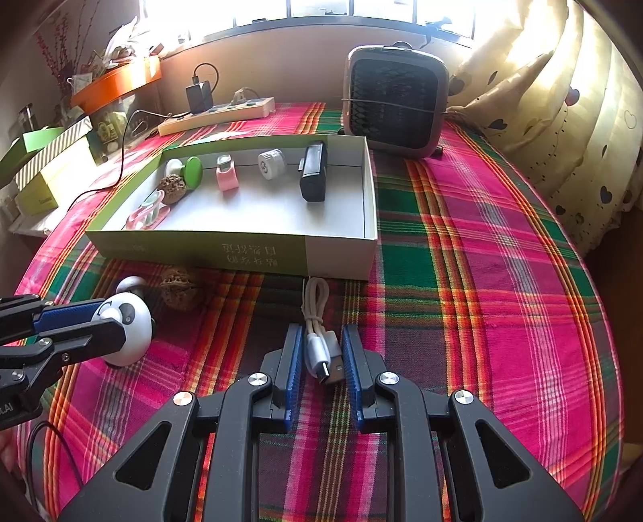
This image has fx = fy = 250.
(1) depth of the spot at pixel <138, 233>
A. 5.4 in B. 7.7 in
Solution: A
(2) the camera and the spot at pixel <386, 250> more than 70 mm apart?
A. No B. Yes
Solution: B
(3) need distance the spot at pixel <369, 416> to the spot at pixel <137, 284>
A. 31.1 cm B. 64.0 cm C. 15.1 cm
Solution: C
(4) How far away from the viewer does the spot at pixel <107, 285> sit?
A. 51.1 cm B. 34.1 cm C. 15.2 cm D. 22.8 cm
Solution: C
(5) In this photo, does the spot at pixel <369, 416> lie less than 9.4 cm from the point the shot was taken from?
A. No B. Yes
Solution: B
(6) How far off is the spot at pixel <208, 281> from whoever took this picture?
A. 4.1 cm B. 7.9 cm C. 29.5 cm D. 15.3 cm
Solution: D
